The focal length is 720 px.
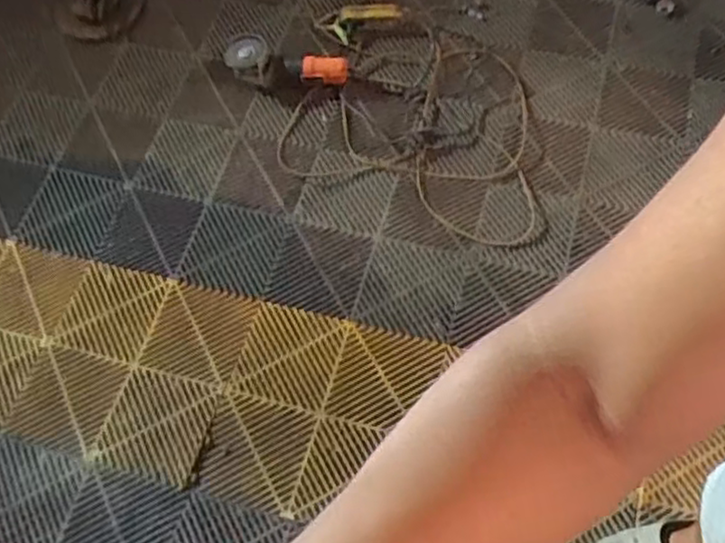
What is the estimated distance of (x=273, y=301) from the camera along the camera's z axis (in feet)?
4.85

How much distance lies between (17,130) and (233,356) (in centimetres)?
77.4

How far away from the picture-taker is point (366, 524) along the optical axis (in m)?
0.33

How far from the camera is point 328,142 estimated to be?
63.27 inches

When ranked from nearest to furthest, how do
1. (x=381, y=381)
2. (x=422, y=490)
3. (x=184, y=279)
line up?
(x=422, y=490)
(x=381, y=381)
(x=184, y=279)

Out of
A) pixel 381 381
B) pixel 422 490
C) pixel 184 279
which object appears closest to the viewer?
pixel 422 490

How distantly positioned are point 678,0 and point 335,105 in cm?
87.0

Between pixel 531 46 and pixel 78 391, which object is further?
pixel 531 46

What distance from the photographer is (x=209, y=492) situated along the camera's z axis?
1321 mm

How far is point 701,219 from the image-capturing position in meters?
0.24

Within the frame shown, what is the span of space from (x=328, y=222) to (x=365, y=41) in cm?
47.0

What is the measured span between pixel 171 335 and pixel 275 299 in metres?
0.22

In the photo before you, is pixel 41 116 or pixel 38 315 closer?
pixel 38 315

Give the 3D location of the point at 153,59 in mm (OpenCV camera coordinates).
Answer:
(-519, -529, 1826)

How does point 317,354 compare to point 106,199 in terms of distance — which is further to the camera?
point 106,199

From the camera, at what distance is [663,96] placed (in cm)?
158.9

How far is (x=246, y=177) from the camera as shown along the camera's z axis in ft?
5.33

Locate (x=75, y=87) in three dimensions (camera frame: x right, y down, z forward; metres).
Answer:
(-0.729, -0.470, 1.870)

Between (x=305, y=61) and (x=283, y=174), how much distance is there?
251 mm

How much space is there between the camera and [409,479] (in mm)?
320

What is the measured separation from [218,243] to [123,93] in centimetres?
58.3

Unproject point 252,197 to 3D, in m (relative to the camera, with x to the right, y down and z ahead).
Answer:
(-0.241, -0.161, 1.594)

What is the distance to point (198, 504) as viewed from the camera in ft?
4.30
